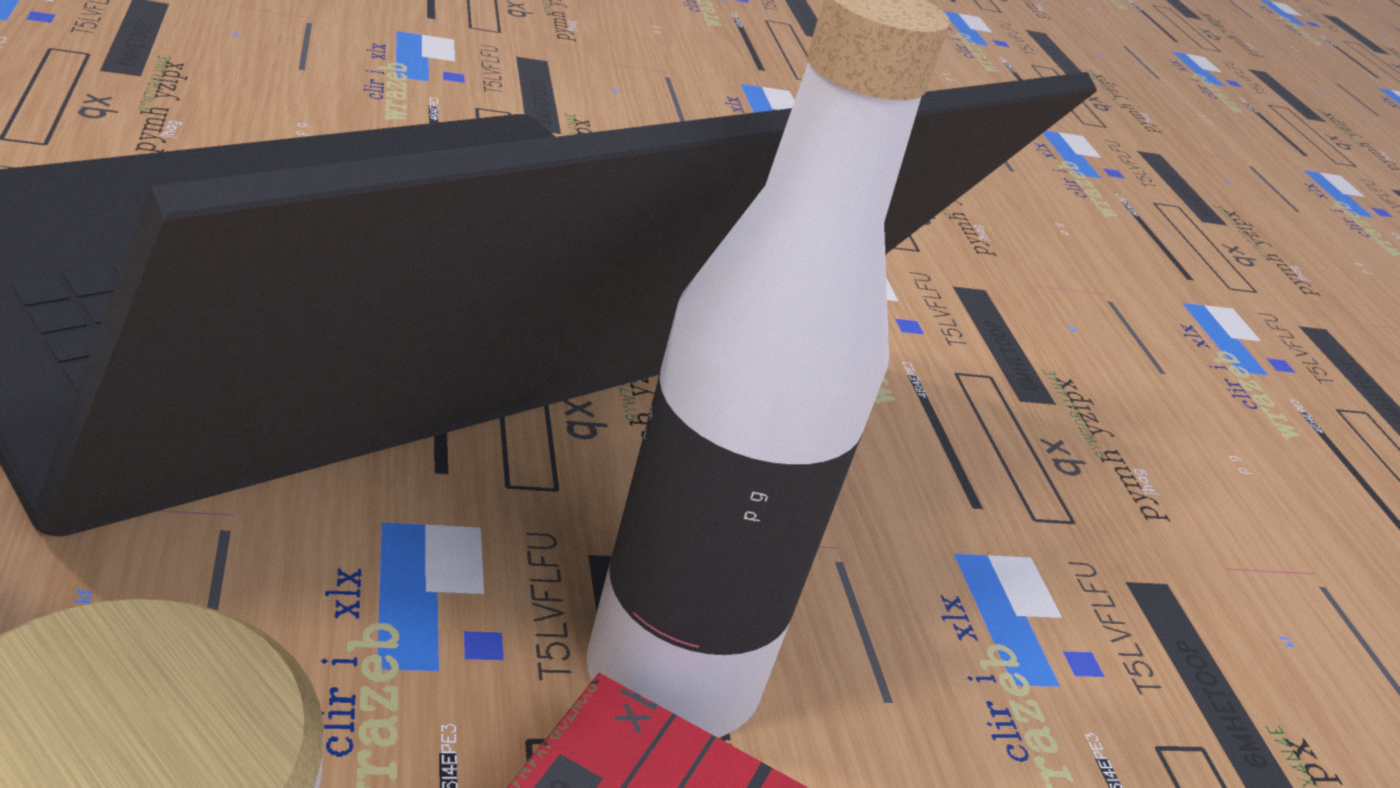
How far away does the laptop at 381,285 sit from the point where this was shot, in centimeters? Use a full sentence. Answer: The distance from the camera to the laptop at 381,285 is 34.4 cm.
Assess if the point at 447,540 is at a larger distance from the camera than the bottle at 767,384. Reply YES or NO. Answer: YES
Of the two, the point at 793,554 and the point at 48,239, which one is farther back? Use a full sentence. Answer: Between the point at 793,554 and the point at 48,239, the greater distance from the camera belongs to the point at 48,239.
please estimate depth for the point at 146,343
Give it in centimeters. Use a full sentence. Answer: The depth of the point at 146,343 is 31.5 cm.
